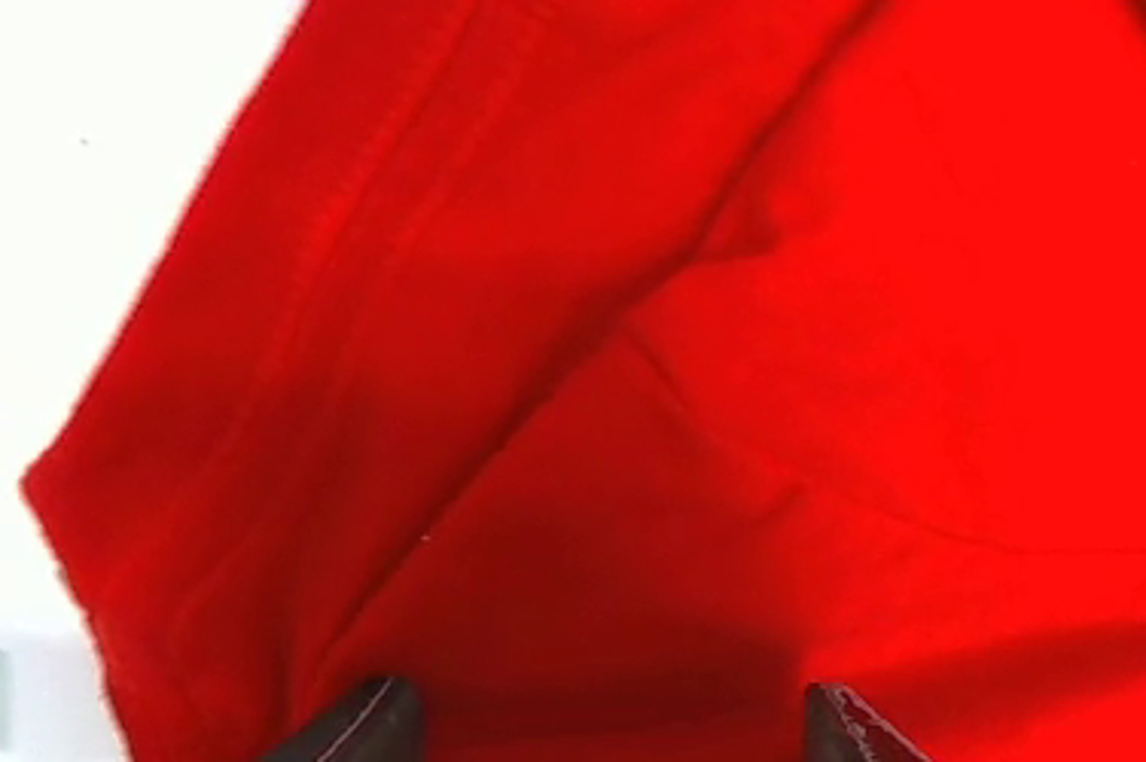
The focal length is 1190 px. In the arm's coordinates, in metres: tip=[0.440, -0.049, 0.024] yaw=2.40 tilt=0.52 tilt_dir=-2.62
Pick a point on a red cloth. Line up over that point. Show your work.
Red cloth: pixel (979, 248)
Where the gripper would land: (599, 677)
Offset right in the picture ≈ 0.047 m
Offset up in the picture ≈ 0.054 m
Picture right, in the arm's axes = (cos(yaw), sin(yaw)) = (cos(2.40), sin(2.40)) = (-0.737, 0.675)
Picture up, in the arm's axes = (-sin(yaw), cos(yaw)) = (-0.675, -0.737)
Move = offset right × picture right + offset up × picture up = 0.047 × (-0.737, 0.675) + 0.054 × (-0.675, -0.737) = (-0.071, -0.008) m
New position = tip + move = (0.440, -0.049) + (-0.071, -0.008) = (0.369, -0.057) m
Length of the move = √((-0.071)² + (-0.008)²) = 0.071 m
Lined up to begin with (within 0.02 m)? 0.071 ≥ 0.02, so no
